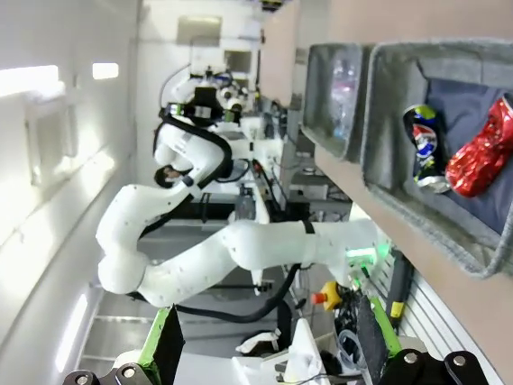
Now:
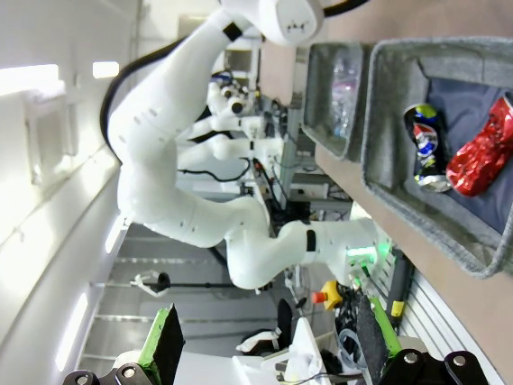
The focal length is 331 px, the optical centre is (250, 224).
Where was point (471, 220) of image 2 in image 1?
[470, 221]
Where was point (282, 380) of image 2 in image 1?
[282, 380]
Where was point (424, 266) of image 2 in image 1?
[423, 267]
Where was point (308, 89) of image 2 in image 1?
[308, 90]
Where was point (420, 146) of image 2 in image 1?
[419, 147]
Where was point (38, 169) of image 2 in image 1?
[38, 171]
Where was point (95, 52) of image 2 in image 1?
[94, 54]
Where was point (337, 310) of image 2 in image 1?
[337, 311]
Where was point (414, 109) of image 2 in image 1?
[413, 110]
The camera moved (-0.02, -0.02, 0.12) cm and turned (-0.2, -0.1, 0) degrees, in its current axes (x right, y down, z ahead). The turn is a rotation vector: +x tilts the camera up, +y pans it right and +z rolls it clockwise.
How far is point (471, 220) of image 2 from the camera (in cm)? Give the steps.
Match in image 1: (470, 221)
Lens distortion: too large to triangulate
Estimated depth ≈ 34.1 cm
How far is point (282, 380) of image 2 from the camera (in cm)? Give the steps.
Match in image 1: (282, 380)
Lens distortion: too large to triangulate
Estimated depth ≈ 101.2 cm
